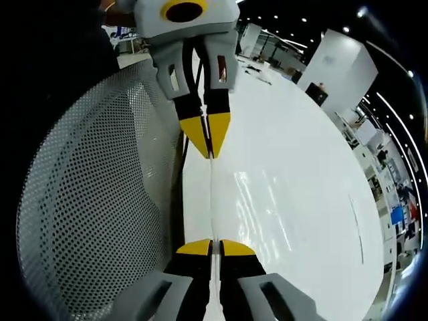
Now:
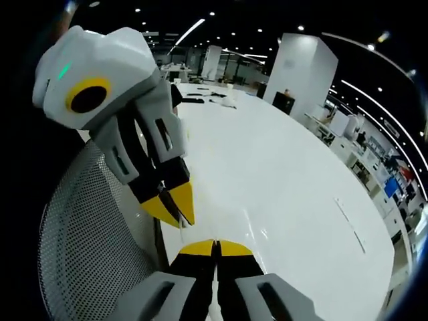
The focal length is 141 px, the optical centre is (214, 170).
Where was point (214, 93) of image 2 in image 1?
[250, 66]
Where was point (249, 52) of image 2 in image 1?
[289, 38]
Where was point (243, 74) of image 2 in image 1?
[279, 58]
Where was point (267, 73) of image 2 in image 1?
[305, 62]
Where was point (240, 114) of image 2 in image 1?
[273, 91]
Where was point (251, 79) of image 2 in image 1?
[286, 64]
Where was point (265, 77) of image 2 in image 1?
[302, 65]
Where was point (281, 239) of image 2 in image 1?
[298, 217]
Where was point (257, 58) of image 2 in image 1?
[296, 46]
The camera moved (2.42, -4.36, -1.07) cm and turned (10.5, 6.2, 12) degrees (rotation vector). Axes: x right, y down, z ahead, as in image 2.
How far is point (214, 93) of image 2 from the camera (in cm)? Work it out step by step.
Same point in image 1: (250, 66)
Lens distortion: too large to triangulate
Estimated depth ≈ 100.6 cm
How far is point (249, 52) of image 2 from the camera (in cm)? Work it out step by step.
Same point in image 1: (289, 38)
Lens distortion: too large to triangulate
Estimated depth ≈ 400.7 cm
